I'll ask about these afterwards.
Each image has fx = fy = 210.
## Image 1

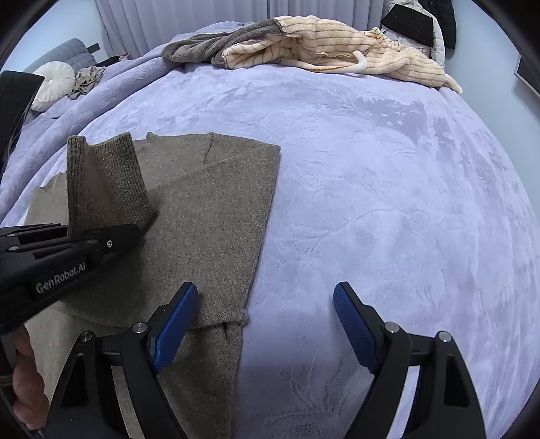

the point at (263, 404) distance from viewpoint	9.9cm.
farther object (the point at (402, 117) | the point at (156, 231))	The point at (402, 117).
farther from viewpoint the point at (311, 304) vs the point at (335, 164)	The point at (335, 164).
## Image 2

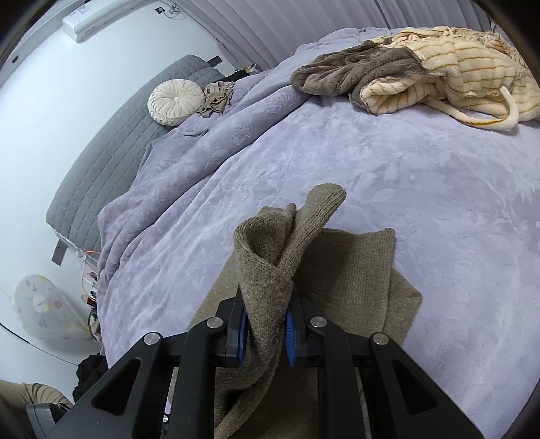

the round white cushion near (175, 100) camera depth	102.4cm.
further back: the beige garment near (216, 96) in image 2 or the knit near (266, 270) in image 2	The beige garment.
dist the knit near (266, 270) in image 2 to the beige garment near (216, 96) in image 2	122.2cm.
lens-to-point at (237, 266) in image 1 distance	14.4cm.
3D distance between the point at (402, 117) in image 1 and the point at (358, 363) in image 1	31.8cm.
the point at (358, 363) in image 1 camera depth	10.7cm.
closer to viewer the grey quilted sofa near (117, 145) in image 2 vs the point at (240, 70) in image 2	The grey quilted sofa near (117, 145) in image 2.
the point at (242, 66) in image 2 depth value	163.5cm.
